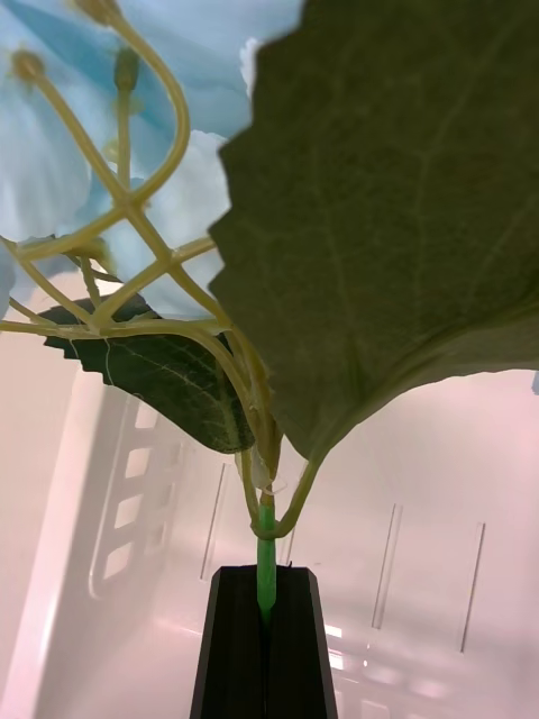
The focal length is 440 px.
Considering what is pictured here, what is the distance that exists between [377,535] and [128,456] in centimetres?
15.2

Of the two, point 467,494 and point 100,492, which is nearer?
point 100,492

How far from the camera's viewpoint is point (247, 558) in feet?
0.88

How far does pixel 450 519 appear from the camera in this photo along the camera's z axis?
256 millimetres

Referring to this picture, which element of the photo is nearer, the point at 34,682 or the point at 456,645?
the point at 34,682

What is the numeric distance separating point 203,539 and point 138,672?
0.07 meters

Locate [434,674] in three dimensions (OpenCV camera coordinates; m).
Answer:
(0.095, 0.180, 0.248)

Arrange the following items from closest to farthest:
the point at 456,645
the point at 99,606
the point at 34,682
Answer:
the point at 34,682
the point at 99,606
the point at 456,645

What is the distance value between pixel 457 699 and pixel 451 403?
0.17m

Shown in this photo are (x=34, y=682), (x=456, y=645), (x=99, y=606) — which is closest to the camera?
(x=34, y=682)

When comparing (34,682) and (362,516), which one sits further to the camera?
(362,516)

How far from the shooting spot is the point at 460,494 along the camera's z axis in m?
0.26

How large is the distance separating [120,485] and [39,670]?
78 millimetres

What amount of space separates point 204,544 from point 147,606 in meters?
0.05

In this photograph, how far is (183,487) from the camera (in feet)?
0.91

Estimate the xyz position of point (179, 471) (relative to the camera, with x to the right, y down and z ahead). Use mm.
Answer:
(-55, 70, 275)

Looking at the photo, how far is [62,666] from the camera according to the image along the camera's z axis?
191 millimetres

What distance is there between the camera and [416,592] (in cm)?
25.4

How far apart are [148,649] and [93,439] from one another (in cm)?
14.5

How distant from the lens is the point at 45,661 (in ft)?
0.59

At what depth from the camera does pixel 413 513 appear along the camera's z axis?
25.9cm

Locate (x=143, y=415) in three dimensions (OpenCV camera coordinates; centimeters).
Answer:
(-6.2, 2.8, 21.9)

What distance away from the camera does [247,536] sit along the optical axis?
27.0cm
